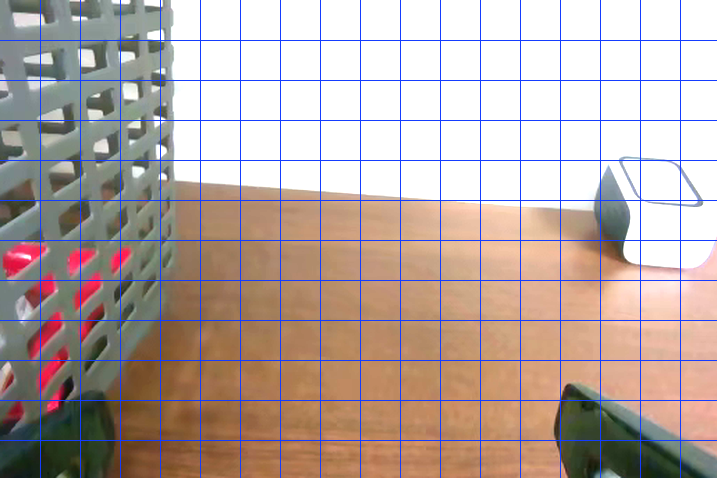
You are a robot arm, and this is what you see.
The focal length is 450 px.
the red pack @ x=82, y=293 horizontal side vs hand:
left
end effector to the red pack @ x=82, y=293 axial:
5.3 in
